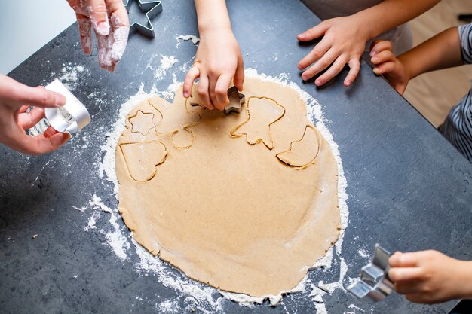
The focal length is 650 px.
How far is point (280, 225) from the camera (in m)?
0.830
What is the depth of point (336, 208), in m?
0.840
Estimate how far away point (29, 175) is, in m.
0.868
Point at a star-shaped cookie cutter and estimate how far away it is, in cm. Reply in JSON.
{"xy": [237, 105], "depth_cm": 88.7}
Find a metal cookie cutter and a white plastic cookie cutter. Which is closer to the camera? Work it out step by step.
Metal cookie cutter: at (374, 278), depth ≈ 72.6 cm
White plastic cookie cutter: at (66, 112), depth ≈ 85.3 cm
Comparison: 72.6 < 85.3
Closer to the camera: metal cookie cutter
